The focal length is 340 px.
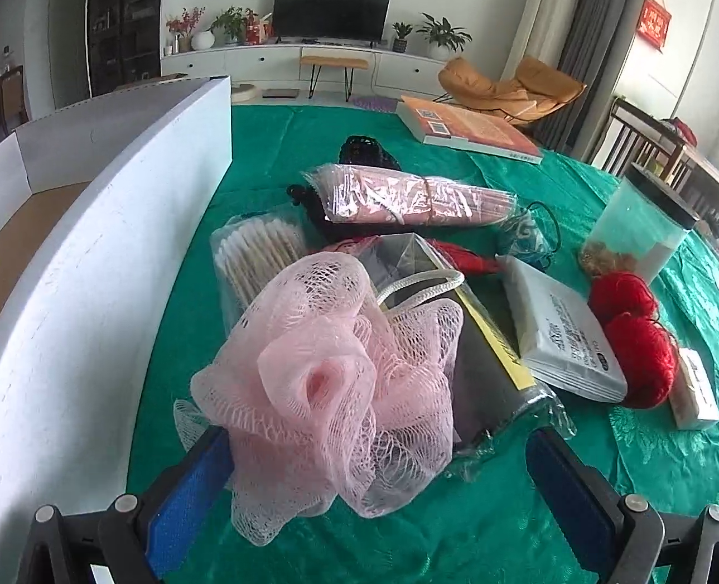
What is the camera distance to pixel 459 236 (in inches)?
11.17

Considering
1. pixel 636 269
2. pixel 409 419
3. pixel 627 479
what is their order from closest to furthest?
1. pixel 409 419
2. pixel 627 479
3. pixel 636 269

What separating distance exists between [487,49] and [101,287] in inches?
122.52

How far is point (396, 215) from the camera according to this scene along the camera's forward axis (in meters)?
0.221

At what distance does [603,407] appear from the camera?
0.183 m

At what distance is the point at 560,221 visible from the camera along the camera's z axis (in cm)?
34.8

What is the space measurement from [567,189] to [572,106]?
7.682ft

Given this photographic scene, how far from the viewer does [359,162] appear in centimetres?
26.6

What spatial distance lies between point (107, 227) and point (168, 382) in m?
0.090

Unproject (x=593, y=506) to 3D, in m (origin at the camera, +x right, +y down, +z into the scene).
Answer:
(0.055, 0.049, 0.055)

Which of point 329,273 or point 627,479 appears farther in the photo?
point 627,479

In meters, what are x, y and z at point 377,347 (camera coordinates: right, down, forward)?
(0.006, 0.018, 0.112)

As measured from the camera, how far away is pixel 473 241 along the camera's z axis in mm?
284

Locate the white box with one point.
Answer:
[68,293]

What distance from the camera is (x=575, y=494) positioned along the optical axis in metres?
0.063

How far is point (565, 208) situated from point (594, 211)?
75mm

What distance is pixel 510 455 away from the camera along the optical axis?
157 mm

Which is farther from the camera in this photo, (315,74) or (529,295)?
(315,74)
